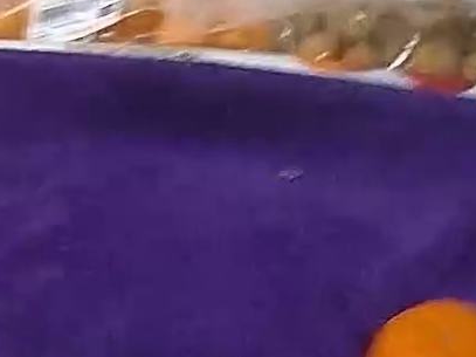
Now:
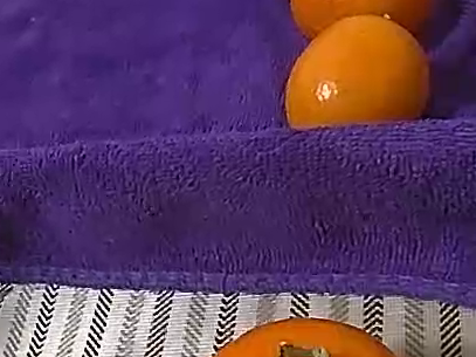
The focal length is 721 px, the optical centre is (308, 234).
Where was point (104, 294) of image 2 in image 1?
out of view
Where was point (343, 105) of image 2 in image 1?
out of view
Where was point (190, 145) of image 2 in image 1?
out of view
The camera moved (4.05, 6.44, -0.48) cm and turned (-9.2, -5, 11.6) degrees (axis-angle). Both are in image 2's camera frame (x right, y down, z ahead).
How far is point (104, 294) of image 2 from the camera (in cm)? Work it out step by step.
In image 1: out of view, so can't triangulate
Depth ≈ 16.6 cm
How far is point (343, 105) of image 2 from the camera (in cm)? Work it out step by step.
In image 1: out of view, so can't triangulate
Depth ≈ 15.1 cm
